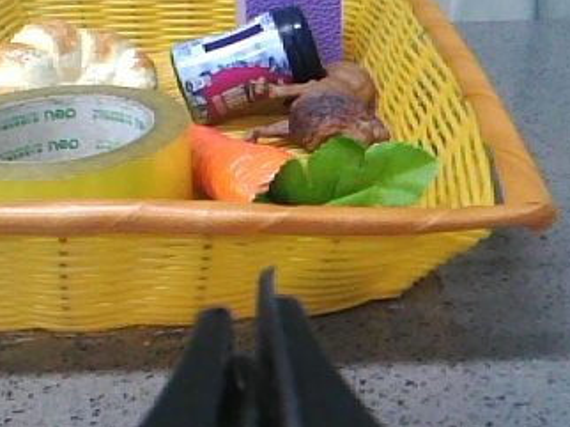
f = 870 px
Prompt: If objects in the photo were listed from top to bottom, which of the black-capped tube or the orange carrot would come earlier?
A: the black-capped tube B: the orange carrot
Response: A: the black-capped tube

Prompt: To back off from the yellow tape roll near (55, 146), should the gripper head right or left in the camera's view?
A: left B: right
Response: B: right

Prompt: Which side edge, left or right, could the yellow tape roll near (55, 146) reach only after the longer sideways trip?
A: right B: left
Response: A: right

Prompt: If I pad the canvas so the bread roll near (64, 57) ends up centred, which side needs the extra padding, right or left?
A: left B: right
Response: A: left

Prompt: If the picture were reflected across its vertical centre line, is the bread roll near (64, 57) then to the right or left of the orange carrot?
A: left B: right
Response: B: right

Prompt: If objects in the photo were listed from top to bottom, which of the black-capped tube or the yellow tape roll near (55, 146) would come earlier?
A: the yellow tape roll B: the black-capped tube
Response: B: the black-capped tube

